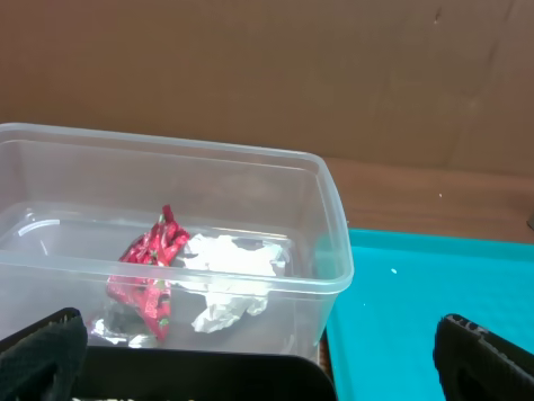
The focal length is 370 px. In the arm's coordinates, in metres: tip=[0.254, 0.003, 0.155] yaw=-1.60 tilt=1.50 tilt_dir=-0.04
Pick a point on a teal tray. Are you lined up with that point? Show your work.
Teal tray: at (515, 286)
Where the gripper would land if it went straight down: below the picture
Gap right in the picture ≈ 0.282 m
Gap up in the picture ≈ 0.212 m
Picture right, in the arm's axes = (cos(yaw), sin(yaw)) = (cos(-1.60), sin(-1.60)) = (-0.029, -1.000)
Picture up, in the arm's axes = (-sin(yaw), cos(yaw)) = (1.000, -0.029)
Move = gap right × picture right + gap up × picture up = 0.282 × (-0.029, -1.000) + 0.212 × (1.000, -0.029) = (0.204, -0.288) m
Goal = tip + move = (0.254, 0.003) + (0.204, -0.288) = (0.458, -0.285) m
Length of the move = √(0.204² + (-0.288)²) = 0.353 m
Lined up (within 0.02 m)? 0.353 ≥ 0.02, so no
